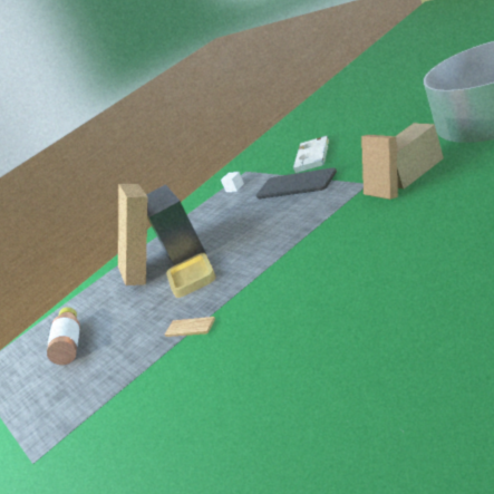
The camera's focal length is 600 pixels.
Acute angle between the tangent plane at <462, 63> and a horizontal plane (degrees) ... 90
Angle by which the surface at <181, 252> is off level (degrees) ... 90
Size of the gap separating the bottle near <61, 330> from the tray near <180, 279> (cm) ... 16
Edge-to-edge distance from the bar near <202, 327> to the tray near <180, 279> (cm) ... 7
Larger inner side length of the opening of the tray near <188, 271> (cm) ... 7
